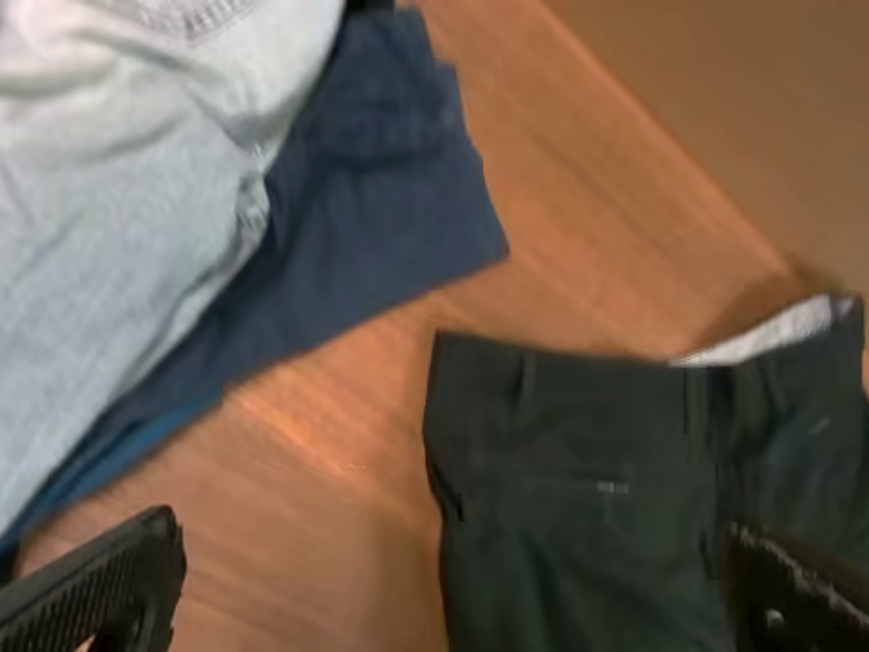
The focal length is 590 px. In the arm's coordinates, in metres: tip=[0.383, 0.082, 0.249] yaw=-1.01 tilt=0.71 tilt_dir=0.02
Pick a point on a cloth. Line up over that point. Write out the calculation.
Cloth: pixel (601, 455)
Spot straight below the gripper: (265, 440)
Error right in the image ≈ 0.230 m
Error up in the image ≈ -0.013 m
Image right, in the arm's axes = (cos(yaw), sin(yaw)) = (cos(-1.01), sin(-1.01)) = (0.532, -0.847)
Image up, in the arm's axes = (-sin(yaw), cos(yaw)) = (0.847, 0.532)
Move = error right × image right + error up × image up = 0.230 × (0.532, -0.847) + (-0.013) × (0.847, 0.532) = (0.111, -0.202) m
New position = tip + move = (0.383, 0.082) + (0.111, -0.202) = (0.494, -0.120) m
Length of the move = √(0.111² + (-0.202)²) = 0.230 m
Lined up already (within 0.02 m)? 0.230 ≥ 0.02, so no
